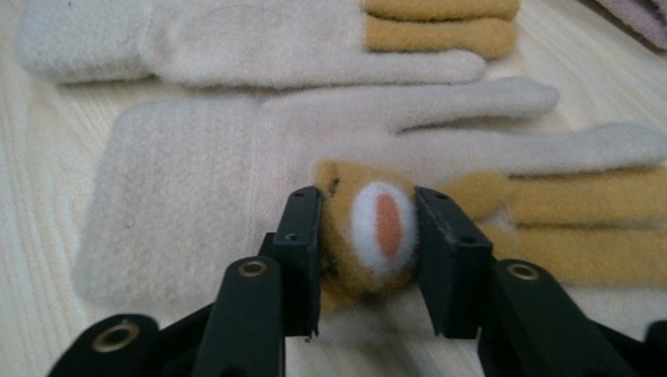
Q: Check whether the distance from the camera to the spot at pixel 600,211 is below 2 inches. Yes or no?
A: no
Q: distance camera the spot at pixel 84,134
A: The depth is 5.4 inches.
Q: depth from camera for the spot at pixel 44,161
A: The camera is 5.2 inches from the spot at pixel 44,161.
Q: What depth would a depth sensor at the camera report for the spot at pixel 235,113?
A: Estimated at 5.3 inches.
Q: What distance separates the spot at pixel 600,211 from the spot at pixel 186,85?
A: The distance is about 6.4 inches.
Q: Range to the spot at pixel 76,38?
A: About 5.4 inches from the camera.
